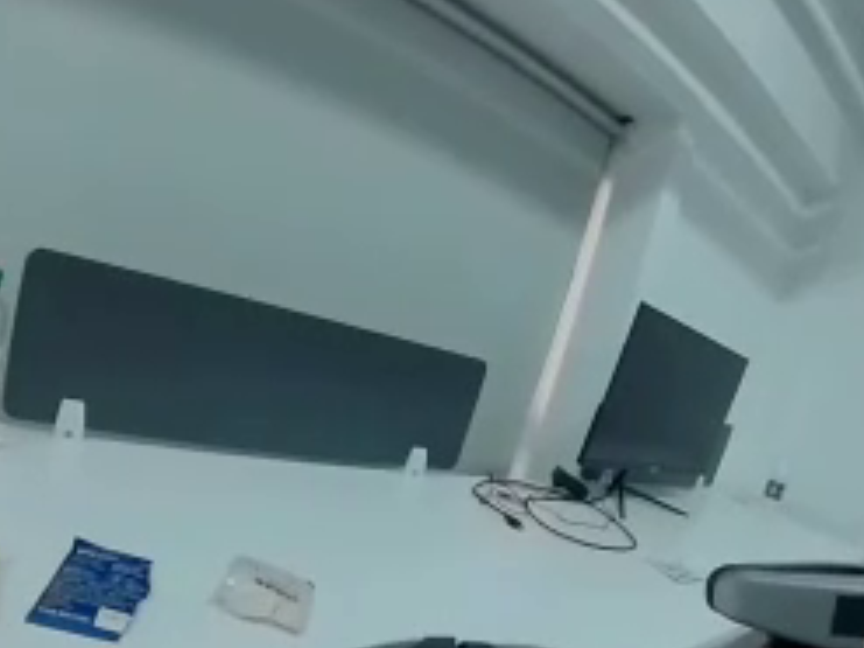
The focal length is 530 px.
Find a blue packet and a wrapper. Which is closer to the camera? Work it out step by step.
Blue packet: at (96, 586), depth ~ 38.6 cm
Wrapper: at (267, 593), depth ~ 47.5 cm
Depths: 38.6 < 47.5
Answer: blue packet
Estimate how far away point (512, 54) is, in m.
1.167
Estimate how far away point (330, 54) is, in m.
0.970
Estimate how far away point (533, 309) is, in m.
1.452
